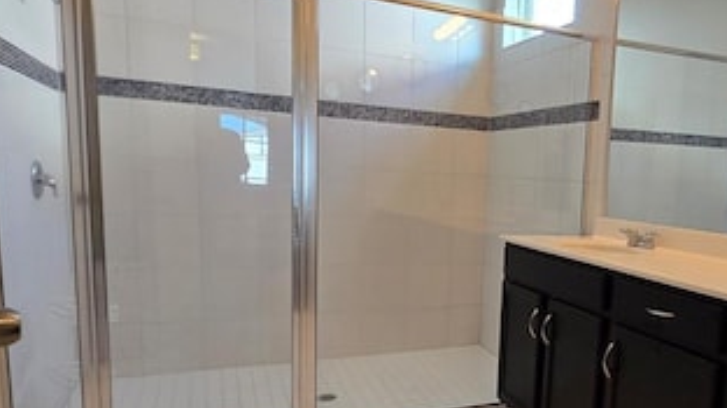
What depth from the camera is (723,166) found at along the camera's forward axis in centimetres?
199

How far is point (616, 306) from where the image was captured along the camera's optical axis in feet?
5.79

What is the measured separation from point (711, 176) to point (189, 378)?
2533 millimetres

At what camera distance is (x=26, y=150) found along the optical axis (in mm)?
2512

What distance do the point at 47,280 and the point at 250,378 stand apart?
3.17 feet

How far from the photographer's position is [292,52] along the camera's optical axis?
105 inches

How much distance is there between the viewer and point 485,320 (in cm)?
353

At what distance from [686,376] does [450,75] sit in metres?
2.47

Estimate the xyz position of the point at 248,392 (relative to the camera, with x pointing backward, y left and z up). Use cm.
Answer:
(-291, 50, -89)

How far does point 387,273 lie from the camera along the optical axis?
348cm

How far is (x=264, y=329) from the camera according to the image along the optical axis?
3110mm

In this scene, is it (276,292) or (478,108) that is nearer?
(276,292)

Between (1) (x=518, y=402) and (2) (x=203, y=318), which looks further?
(2) (x=203, y=318)

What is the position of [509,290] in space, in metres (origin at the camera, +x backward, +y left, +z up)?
(-2.52, -0.65, -0.38)

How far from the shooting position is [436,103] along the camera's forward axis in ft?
11.6

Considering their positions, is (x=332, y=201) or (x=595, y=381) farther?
(x=332, y=201)

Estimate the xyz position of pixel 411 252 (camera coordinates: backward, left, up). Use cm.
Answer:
(-350, -31, -30)

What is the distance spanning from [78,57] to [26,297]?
0.86 metres

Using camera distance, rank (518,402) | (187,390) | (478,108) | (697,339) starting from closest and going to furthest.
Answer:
(697,339), (518,402), (187,390), (478,108)

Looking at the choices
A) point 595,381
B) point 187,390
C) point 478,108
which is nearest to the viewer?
point 595,381

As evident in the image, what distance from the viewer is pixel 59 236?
2532mm

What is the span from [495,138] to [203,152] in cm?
159

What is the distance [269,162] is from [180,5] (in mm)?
795
